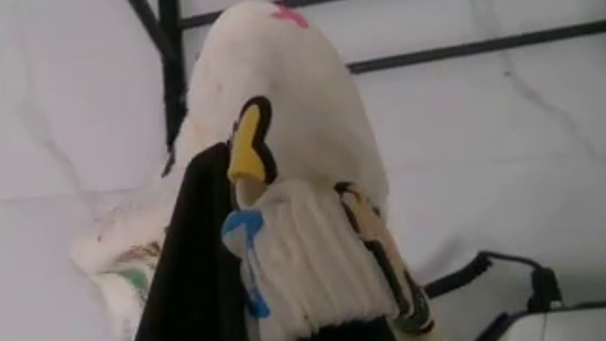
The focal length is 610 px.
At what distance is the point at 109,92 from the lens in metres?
1.055

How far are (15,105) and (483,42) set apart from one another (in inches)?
32.11

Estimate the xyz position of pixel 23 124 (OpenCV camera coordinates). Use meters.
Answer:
(-0.509, -0.085, 1.046)

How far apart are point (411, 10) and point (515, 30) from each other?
6.38 inches

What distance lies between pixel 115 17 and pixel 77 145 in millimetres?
256

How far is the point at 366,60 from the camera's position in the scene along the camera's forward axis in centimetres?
104.9

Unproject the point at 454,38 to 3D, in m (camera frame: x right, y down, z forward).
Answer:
(0.240, -0.215, 1.051)

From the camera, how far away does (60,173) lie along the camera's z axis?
1015 mm

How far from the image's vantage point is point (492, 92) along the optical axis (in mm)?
1023

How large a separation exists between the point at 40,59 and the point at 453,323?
0.839m

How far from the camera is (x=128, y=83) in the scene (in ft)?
3.470

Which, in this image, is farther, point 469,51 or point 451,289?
point 469,51

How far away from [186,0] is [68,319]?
60.2cm

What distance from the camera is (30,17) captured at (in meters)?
1.111

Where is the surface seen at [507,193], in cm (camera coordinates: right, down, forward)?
(29.7, 3.5, 97.6)

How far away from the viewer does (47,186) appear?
1009 millimetres

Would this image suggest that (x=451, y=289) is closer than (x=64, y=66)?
Yes

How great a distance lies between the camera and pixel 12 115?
1.054 meters

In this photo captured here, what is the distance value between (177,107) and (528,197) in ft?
1.824

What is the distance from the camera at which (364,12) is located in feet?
3.522
